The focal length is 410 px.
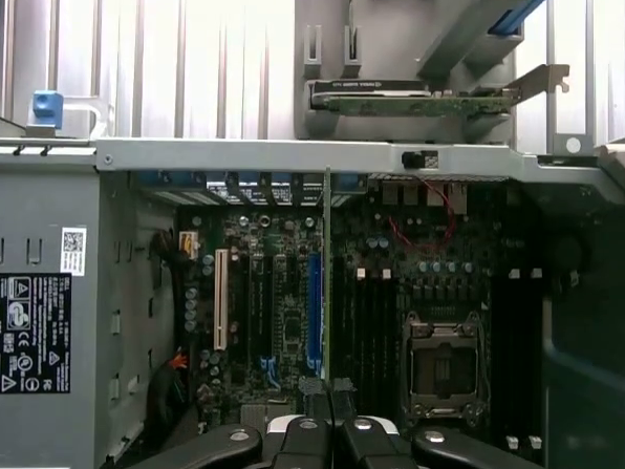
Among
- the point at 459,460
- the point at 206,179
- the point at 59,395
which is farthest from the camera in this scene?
the point at 206,179

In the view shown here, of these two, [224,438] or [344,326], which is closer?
[224,438]

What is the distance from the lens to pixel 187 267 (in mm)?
361

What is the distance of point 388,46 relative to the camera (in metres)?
0.390

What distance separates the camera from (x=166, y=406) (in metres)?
0.294

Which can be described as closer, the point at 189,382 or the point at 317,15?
the point at 189,382

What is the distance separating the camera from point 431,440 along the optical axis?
0.296ft

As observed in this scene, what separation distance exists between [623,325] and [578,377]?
68 mm

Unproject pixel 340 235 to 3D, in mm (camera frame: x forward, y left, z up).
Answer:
(371, -25, -1)

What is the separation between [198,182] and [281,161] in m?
0.068

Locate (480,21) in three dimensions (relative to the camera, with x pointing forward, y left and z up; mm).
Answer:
(290, -118, 150)

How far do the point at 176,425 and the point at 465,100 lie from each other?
32.0 cm

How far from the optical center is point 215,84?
38.9 cm

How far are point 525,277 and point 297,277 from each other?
206 millimetres

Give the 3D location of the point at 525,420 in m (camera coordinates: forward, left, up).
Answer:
(0.370, -0.192, -0.167)

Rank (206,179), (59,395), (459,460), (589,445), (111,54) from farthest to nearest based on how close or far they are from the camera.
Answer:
1. (111,54)
2. (589,445)
3. (206,179)
4. (59,395)
5. (459,460)

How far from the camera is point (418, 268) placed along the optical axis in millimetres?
369

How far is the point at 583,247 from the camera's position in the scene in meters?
0.324

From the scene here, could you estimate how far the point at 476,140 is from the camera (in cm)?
39.7

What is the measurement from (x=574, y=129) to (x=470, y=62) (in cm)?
12.3

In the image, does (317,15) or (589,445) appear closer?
(589,445)

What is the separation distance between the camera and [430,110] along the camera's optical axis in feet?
1.140

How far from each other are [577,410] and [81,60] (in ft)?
1.741
